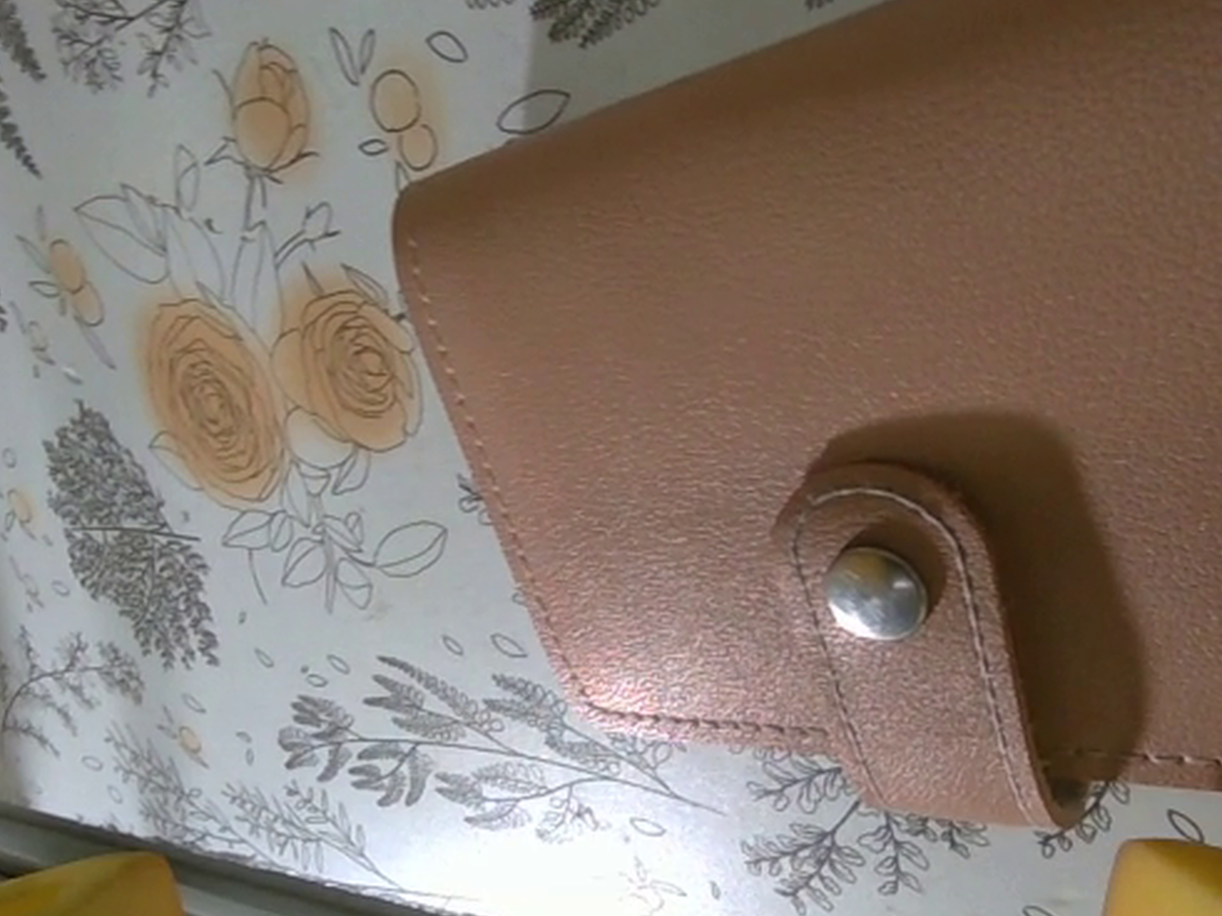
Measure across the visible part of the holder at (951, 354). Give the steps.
Real size ≈ 7.8 cm
Opposite edges: (908, 3), (908, 810)
Size in pixels = 810 − 3 = 807 px
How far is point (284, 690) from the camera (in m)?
0.204
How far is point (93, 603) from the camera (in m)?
0.238
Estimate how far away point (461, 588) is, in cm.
16.0
